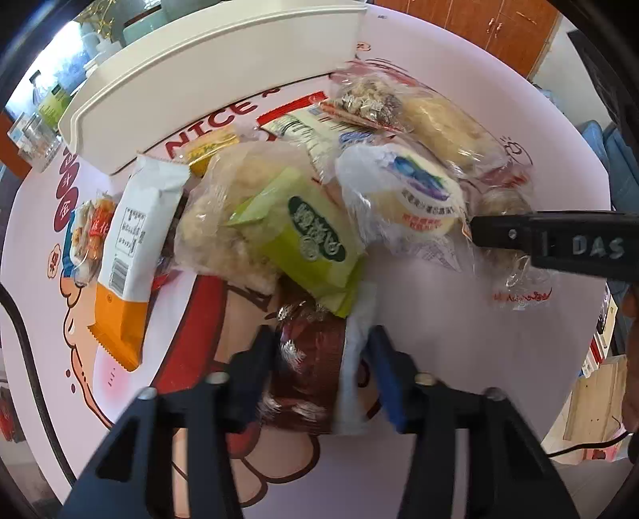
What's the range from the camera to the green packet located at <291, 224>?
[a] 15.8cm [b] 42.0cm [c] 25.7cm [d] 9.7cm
[d] 9.7cm
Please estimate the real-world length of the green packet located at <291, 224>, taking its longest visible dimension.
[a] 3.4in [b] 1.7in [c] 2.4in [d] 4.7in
[c] 2.4in
